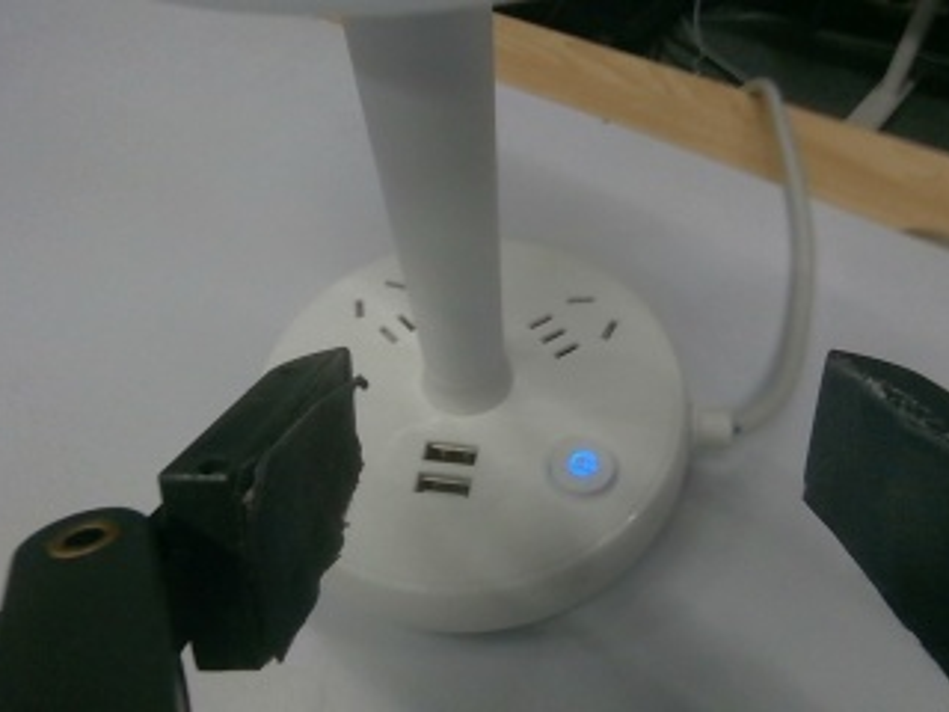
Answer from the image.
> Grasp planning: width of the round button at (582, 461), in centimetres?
1.6 cm
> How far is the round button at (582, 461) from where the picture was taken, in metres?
0.156 m
